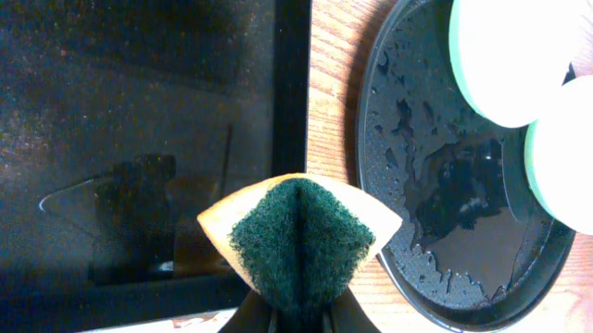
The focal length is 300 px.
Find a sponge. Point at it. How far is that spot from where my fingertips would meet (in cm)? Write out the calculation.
Where the fingertips would meet: at (295, 272), depth ≈ 9.5 cm
Sponge: at (297, 229), depth ≈ 7.3 cm
Ahead = object depth - fingertip depth = 7.3 - 9.5 = -2.2 cm
Right of the fingertips ≈ 0.1 cm
Down from the fingertips ≈ -1.8 cm
Total distance = √(ahead² + right² + down²) = √((-2.2)² + 0.1² + (-1.8)²) = 2.8 cm
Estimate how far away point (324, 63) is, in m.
0.234
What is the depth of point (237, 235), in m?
0.068
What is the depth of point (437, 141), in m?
0.283
